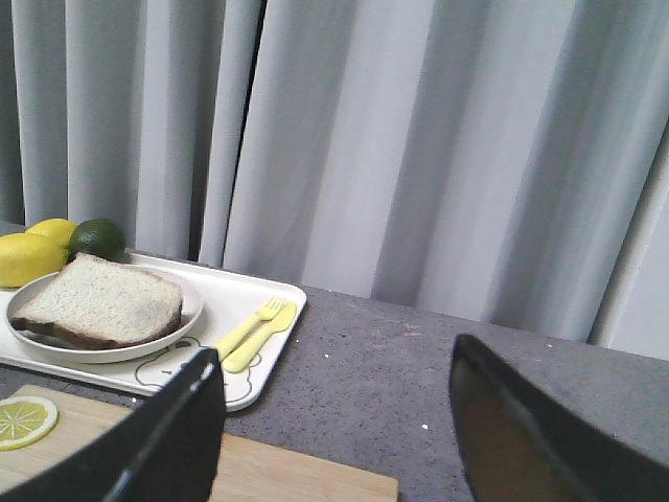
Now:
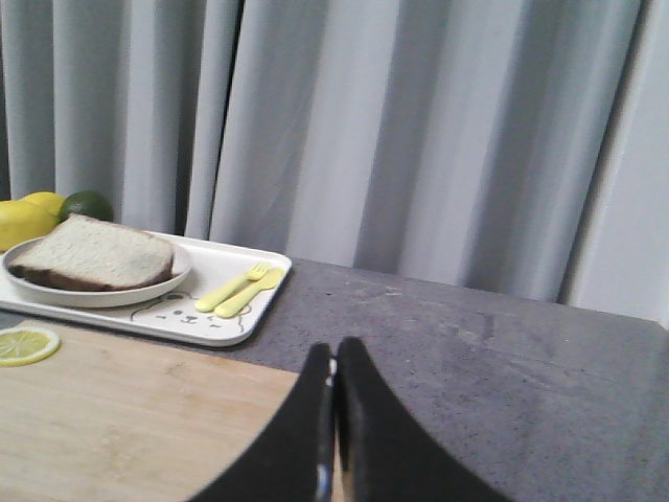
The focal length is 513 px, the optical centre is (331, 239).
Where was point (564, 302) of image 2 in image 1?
[596, 342]
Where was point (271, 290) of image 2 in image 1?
[283, 332]
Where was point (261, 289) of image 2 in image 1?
[273, 331]
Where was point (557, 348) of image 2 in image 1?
[587, 406]
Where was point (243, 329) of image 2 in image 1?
[251, 389]
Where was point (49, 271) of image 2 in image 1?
[53, 324]
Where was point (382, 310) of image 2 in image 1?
[399, 355]
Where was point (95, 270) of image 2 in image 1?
[100, 322]
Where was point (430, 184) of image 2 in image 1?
[454, 213]
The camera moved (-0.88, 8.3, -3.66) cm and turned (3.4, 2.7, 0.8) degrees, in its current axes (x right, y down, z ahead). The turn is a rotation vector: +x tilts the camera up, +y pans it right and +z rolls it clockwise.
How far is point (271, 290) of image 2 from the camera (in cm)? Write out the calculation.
In image 1: (283, 332)
Lens distortion: small
With the camera's turn undone = (283, 332) rotated by (-3.4, -2.7, -0.8) degrees = (259, 365)
Parallax in y = 365 − 290 = 75 px
Pixels from centre = 365 − 239 = 126 px
Depth = (focal length × move down − pixels from centre × move ahead) ÷ parallax = (513 × 8.3 − 126 × (-3.66)) ÷ 75 = (4257.9 − (-461.16)) ÷ 75 = 4719.06 ÷ 75 = 62.9 cm
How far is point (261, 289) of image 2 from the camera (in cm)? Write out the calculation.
In image 1: (273, 331)
Lens distortion: small
With the camera's turn undone = (273, 331) rotated by (-3.4, -2.7, -0.8) degrees = (249, 364)
Parallax in y = 364 − 289 = 75 px
Pixels from centre = 364 − 239 = 125 px
Depth = (focal length × move down − pixels from centre × move ahead) ÷ parallax = (513 × 8.3 − 125 × (-3.66)) ÷ 75 = (4257.9 − (-457.5)) ÷ 75 = 4715.4 ÷ 75 = 62.9 cm
